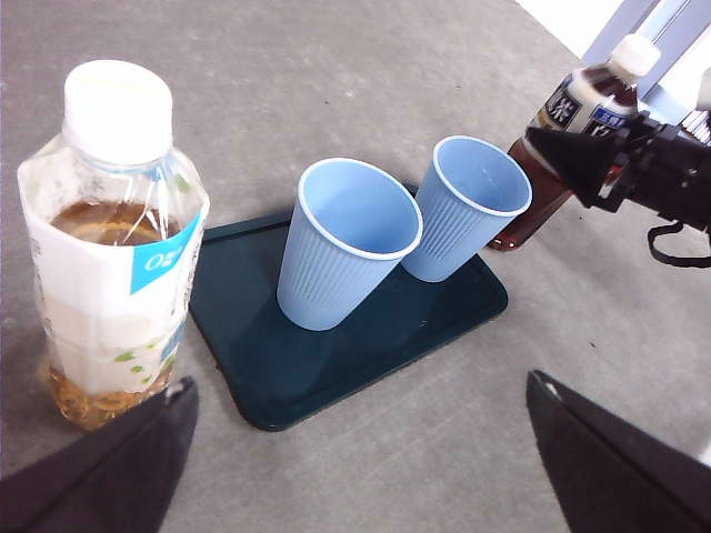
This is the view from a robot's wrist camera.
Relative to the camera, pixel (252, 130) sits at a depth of 48.8 centimetres.
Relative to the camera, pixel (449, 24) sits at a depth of 80.3 centimetres.
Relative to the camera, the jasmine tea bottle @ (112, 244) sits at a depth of 17.2 centimetres.
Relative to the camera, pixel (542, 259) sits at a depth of 53.4 centimetres.
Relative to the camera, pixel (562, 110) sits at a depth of 39.3 centimetres.
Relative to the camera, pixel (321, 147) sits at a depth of 51.2 centimetres.
